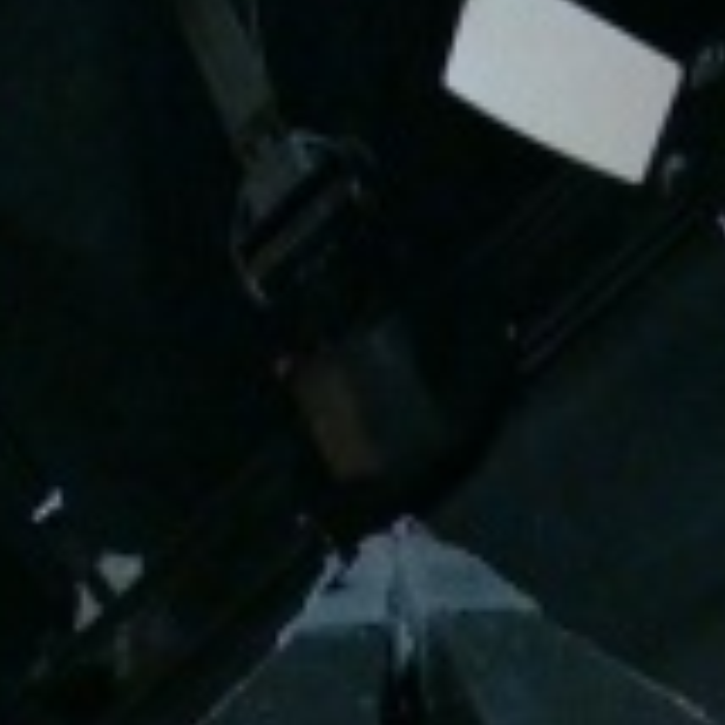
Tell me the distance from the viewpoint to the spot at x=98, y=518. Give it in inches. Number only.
37.8
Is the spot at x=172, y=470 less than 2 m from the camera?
yes
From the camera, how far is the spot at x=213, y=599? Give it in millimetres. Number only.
903
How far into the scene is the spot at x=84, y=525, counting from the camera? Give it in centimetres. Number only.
96.0
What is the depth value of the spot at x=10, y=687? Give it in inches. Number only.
39.2
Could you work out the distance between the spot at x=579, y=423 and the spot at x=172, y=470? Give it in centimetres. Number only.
40.0
